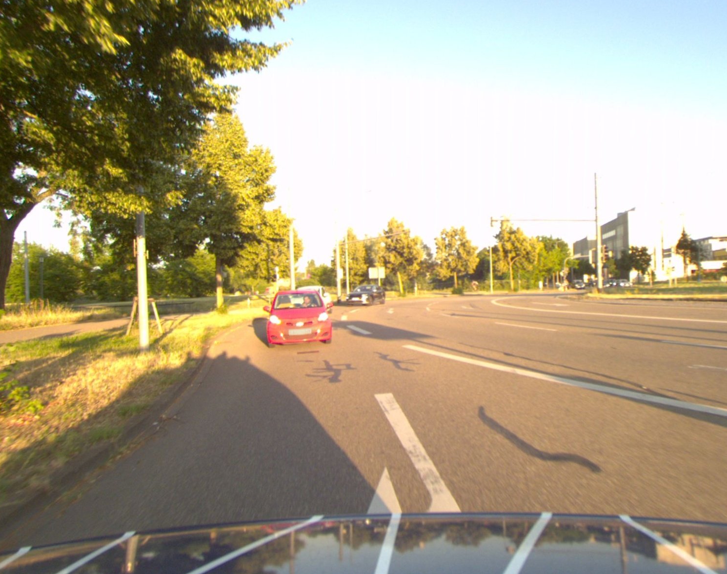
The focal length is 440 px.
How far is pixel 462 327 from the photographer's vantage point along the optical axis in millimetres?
14512

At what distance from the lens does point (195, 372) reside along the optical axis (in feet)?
28.1

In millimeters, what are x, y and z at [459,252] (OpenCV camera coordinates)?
(13207, -4681, 59062)

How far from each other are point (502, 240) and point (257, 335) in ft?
176

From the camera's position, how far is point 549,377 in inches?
273

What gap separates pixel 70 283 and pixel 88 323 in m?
45.6

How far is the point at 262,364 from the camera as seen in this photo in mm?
9842

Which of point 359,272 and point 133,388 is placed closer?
point 133,388

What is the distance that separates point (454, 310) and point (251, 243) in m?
12.4

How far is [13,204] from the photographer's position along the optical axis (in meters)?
8.69

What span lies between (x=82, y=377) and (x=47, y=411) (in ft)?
8.45

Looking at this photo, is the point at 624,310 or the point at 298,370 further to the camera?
the point at 624,310

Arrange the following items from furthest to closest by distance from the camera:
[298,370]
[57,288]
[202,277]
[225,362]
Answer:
1. [202,277]
2. [57,288]
3. [225,362]
4. [298,370]

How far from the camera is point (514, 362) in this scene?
8.42 meters

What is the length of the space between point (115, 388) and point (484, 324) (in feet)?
36.8

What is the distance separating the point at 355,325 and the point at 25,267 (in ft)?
195

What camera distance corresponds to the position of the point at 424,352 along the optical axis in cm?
1011

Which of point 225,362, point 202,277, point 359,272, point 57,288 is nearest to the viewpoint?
point 225,362

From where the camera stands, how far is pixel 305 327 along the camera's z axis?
36.2ft

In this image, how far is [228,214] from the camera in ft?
72.7

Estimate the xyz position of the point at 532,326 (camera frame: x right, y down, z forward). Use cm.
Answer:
(538, 125, 1365)

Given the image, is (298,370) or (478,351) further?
(478,351)

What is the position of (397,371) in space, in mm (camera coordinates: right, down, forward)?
(670, 1565, 8176)
